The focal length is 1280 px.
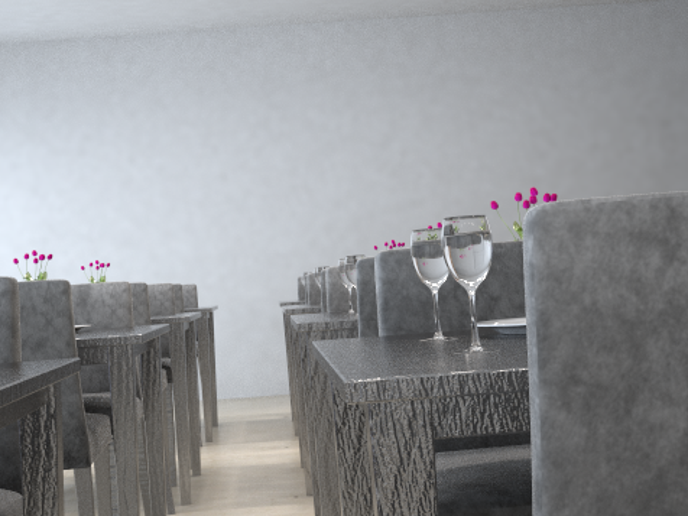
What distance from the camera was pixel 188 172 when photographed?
8666 mm

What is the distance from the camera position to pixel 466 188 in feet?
28.8

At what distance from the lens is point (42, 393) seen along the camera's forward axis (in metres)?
1.75

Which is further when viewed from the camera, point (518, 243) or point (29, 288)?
point (29, 288)

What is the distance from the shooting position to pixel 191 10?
8047 mm

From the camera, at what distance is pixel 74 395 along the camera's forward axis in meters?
2.62

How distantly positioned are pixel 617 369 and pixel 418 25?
8.08m

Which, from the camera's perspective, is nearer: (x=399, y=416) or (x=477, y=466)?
(x=399, y=416)

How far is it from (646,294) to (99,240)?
26.1ft

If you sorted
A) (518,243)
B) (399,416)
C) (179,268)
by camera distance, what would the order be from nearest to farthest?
(399,416) < (518,243) < (179,268)

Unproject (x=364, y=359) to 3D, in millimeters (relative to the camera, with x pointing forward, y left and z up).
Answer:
(1346, -21, -103)

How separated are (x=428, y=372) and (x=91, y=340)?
175 cm

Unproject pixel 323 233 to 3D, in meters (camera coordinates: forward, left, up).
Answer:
(8.71, 0.14, 0.17)

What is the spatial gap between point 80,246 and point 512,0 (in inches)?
132

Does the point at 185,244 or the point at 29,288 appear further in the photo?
the point at 185,244

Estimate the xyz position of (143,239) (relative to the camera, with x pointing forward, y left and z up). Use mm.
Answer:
(8636, 1353, 128)

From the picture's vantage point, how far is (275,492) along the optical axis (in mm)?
4629

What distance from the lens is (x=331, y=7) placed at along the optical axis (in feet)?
27.2

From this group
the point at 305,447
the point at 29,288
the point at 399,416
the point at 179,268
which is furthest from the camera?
the point at 179,268

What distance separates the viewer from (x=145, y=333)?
9.27 ft

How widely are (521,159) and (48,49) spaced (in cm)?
334

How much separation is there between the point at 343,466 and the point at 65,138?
7.17 meters

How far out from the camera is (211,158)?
28.5ft
